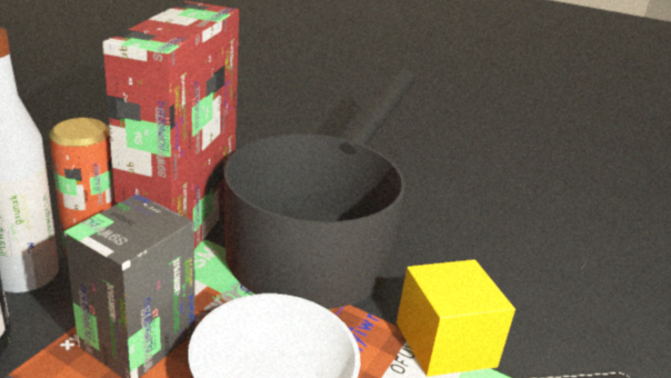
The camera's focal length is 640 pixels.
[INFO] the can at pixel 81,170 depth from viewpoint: 54.3 centimeters.
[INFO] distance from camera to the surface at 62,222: 57.8 centimeters.
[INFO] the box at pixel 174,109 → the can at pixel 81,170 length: 10.6 centimeters.
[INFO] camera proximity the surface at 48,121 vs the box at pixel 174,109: The box at pixel 174,109.
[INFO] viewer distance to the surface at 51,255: 56.4 centimeters.
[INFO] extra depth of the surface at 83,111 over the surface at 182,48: 37.9 centimeters.
